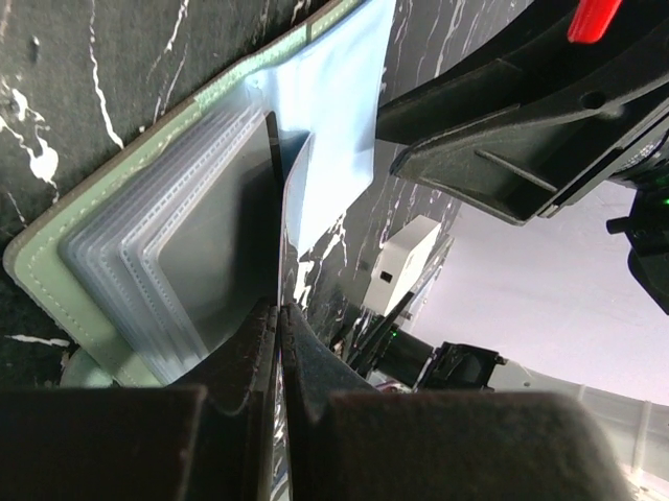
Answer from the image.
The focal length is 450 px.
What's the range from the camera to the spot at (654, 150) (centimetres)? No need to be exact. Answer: 25 centimetres
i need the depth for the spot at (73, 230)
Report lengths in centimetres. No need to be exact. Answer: 9 centimetres
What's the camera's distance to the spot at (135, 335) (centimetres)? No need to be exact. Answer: 11 centimetres
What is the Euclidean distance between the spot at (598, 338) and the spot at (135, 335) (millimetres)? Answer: 803 millimetres
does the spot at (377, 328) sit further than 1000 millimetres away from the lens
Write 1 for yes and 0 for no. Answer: 0
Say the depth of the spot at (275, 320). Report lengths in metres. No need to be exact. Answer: 0.12 metres
